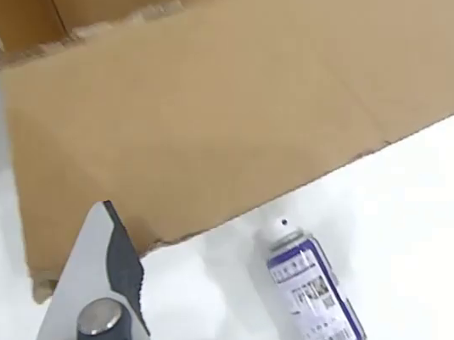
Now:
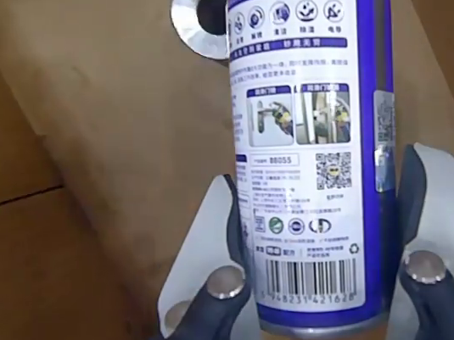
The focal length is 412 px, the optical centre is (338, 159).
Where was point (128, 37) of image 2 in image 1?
out of view
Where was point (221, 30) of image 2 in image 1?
out of view
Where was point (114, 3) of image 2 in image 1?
out of view
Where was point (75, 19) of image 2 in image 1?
out of view
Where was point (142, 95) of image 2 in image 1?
out of view
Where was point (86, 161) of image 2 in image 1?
out of view
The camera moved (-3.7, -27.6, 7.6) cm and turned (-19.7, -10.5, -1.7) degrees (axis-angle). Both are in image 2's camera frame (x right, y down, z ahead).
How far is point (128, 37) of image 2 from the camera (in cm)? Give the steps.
Same point in image 1: out of view, so can't triangulate
Depth ≈ 21.8 cm
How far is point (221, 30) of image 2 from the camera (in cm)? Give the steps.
Same point in image 1: out of view, so can't triangulate
Depth ≈ 21.7 cm
